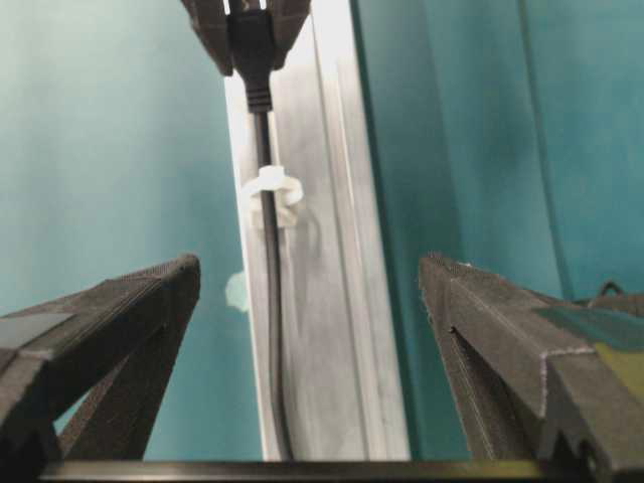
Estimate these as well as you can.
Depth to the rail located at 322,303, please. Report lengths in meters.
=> 0.279 meters
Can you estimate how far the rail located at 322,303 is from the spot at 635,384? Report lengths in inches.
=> 8.0 inches
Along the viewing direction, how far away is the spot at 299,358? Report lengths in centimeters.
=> 27.5 centimeters
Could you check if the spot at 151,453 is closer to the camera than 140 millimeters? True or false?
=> false
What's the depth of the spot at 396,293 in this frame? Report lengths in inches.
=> 12.0 inches
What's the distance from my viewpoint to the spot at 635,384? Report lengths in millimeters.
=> 77 millimeters
